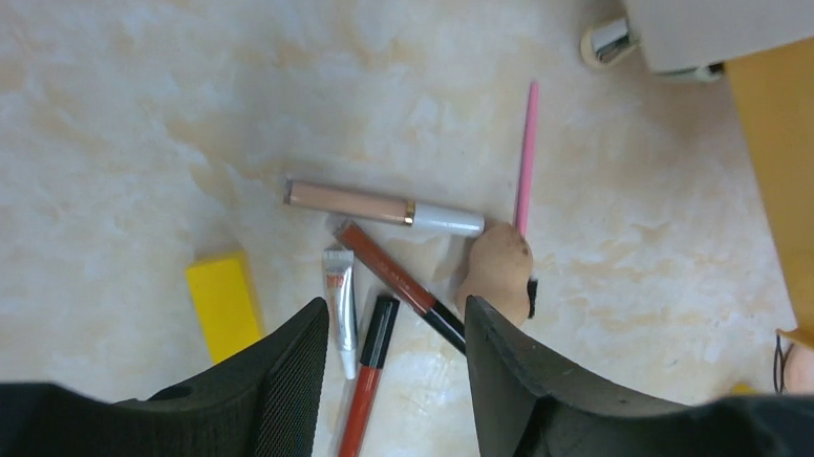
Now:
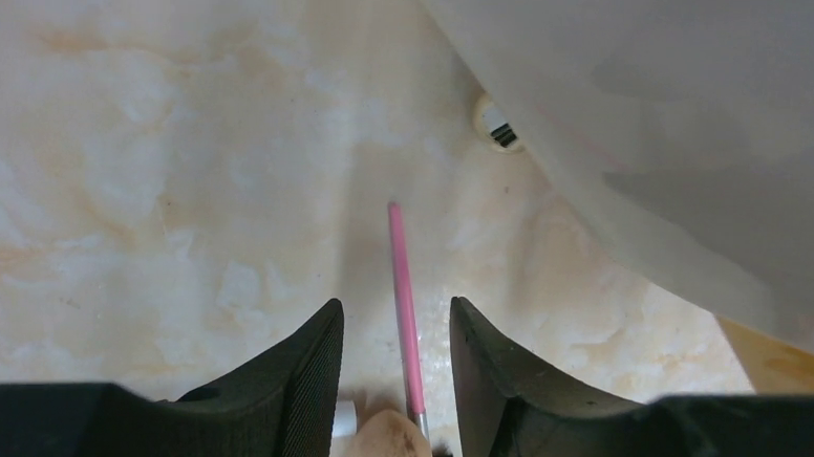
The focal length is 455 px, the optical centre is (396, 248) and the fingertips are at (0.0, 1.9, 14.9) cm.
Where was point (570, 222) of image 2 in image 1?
[646, 128]
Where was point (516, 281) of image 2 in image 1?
[601, 159]
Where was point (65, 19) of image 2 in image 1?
out of view
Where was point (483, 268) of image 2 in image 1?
[581, 146]
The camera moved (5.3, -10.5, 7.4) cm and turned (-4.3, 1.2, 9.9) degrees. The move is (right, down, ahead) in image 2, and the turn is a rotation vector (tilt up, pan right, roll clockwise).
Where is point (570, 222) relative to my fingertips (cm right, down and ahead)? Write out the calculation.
Match in image 1: (646, 128)
Lens distortion: small
Corrected for the turn = (646, 128) rotated by (4.3, -1.2, -9.9) degrees = (613, 51)
Parallax in y = 51 − 222 = -171 px
Pixels from centre = 51 − 248 = -197 px
Depth = (focal length × move down − pixels from centre × move ahead) / parallax = (455 × (-10.5) − (-197) × 7.4) / (-171) = (-4777.5 − (-1457.8)) / (-171) = -3319.7 / (-171) = 19.4 cm
Right of the camera = (x − centre x) × depth / focal length = (570 − 396) × 19.4 / 455 = 7.4 cm
Down from the camera = (y − centre y) × depth / focal length = (222 − 248) × 19.4 / 455 = -1.1 cm
Offset = (right, down, depth) − fingertips = (7.4, -1.1, 19.4) − (0.0, 1.9, 14.9) = (7.4, -3.0, 4.5) cm
Between the fingers? no
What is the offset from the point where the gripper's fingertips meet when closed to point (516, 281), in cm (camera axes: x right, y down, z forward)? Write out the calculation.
Match in image 1: (601, 159)
Lens distortion: small
Corrected for the turn = (601, 159) rotated by (4.3, -1.2, -9.9) degrees = (572, 90)
Parallax in y = 90 − 281 = -191 px
Pixels from centre = 90 − 248 = -158 px
Depth = (focal length × move down − pixels from centre × move ahead) / parallax = (455 × (-10.5) − (-158) × 7.4) / (-191) = (-4777.5 − (-1169.2)) / (-191) = -3608.3 / (-191) = 18.9 cm
Right of the camera = (x − centre x) × depth / focal length = (516 − 396) × 18.9 / 455 = 5.0 cm
Down from the camera = (y − centre y) × depth / focal length = (281 − 248) × 18.9 / 455 = 1.4 cm
Offset = (right, down, depth) − fingertips = (5.0, 1.4, 18.9) − (0.0, 1.9, 14.9) = (5.0, -0.5, 4.0) cm
Between the fingers? no
